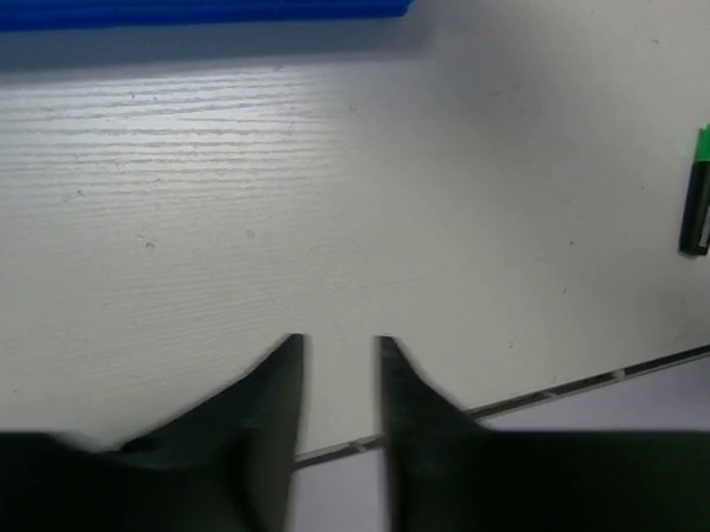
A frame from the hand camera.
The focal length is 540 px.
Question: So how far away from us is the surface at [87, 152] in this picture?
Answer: 27.8 cm

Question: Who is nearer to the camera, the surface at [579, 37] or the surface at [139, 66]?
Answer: the surface at [139, 66]

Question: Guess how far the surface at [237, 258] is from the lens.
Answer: 30.5 cm

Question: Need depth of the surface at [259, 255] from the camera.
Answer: 31.0 cm

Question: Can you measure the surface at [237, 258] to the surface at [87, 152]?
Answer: 9.3 cm

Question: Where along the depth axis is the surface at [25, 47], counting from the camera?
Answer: 26.8 cm

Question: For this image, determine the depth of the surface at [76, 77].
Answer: 27.6 cm

